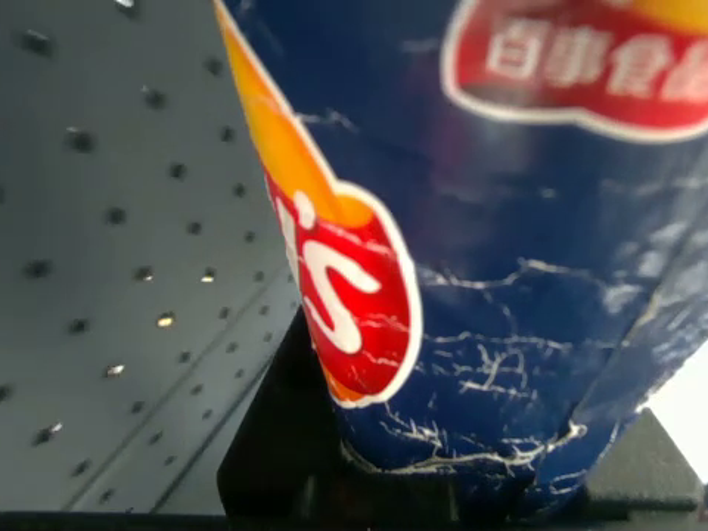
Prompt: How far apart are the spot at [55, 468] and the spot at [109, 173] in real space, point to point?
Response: 9.3 cm

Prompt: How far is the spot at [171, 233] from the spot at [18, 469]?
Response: 8.1 cm

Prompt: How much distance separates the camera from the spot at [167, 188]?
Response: 16.2 cm

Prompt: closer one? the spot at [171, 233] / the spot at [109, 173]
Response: The spot at [109, 173]

